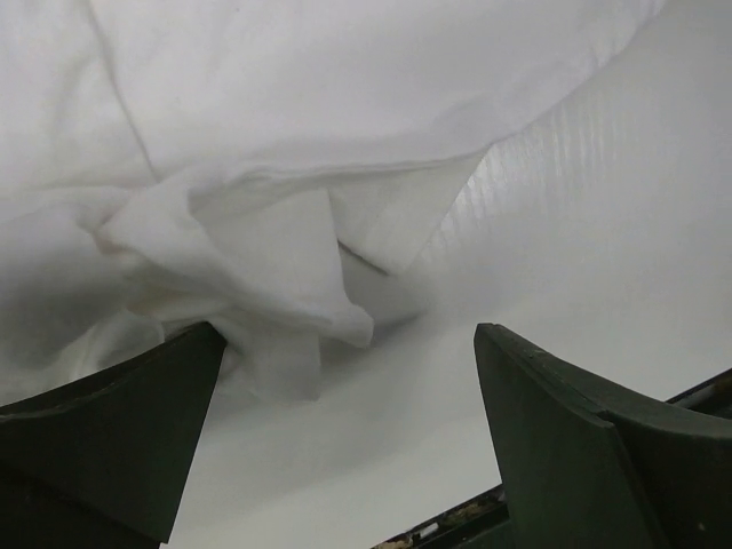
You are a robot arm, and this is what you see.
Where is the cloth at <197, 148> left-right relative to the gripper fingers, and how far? 4.2 centimeters left
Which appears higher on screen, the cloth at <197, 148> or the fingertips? The cloth at <197, 148>
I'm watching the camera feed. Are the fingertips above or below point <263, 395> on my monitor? Above
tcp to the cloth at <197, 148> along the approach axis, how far About 2.8 centimeters
